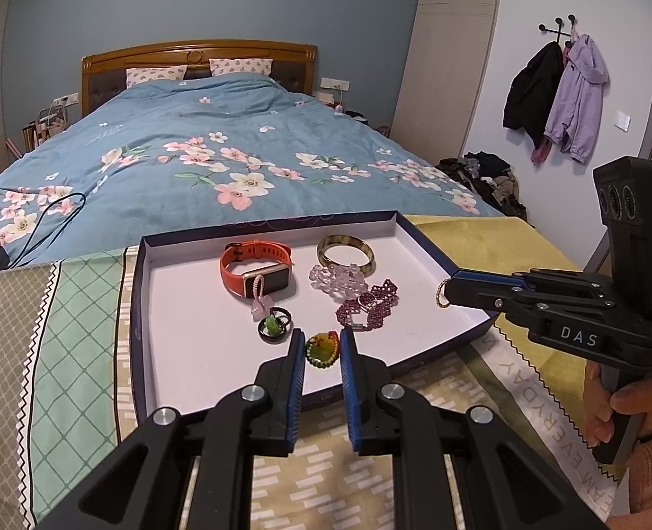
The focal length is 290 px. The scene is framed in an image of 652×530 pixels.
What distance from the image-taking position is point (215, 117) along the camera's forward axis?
3.507 ft

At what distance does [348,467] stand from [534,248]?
0.487 m

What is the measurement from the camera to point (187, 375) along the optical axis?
0.587ft

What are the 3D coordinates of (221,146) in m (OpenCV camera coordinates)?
(-0.297, -0.336, 0.745)

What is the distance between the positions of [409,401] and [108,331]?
0.233 m

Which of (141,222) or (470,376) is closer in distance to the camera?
(470,376)

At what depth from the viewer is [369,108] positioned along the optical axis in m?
2.365

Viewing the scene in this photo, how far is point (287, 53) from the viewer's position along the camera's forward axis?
5.726 ft

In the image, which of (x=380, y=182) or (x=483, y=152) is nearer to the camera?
(x=380, y=182)

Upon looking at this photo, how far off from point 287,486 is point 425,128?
2515 millimetres

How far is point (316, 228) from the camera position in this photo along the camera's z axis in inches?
12.72

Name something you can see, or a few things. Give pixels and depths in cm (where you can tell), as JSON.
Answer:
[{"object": "orange watch", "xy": [255, 272], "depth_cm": 23.5}, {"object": "bangle", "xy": [345, 252]}, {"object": "purple bead strand", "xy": [378, 318]}, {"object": "small bead bracelet", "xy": [321, 351]}, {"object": "bed", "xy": [224, 160], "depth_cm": 62.3}, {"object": "tray", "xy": [205, 331], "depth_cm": 21.1}]

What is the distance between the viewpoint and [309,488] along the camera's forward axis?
0.136m

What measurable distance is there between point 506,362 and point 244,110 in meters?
1.545

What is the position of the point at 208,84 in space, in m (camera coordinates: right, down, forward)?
(-0.730, -1.125, 1.461)

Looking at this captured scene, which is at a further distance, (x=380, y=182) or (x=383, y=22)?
(x=383, y=22)

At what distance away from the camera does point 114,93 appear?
1.370m

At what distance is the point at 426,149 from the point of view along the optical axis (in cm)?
217.7
